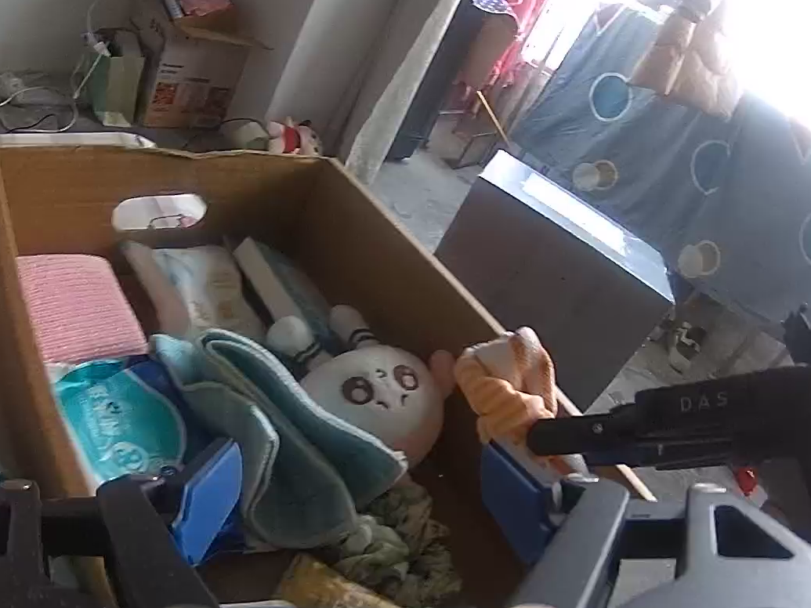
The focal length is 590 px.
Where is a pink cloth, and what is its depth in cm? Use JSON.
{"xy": [80, 310], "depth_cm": 34.9}
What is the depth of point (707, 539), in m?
0.071
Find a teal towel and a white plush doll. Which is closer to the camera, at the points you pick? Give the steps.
Teal towel: at (310, 469), depth ≈ 30.5 cm
White plush doll: at (380, 388), depth ≈ 35.2 cm
Depths: 30.5 < 35.2
Closer: teal towel
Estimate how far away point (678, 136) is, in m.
1.980
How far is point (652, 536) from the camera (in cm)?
8.4
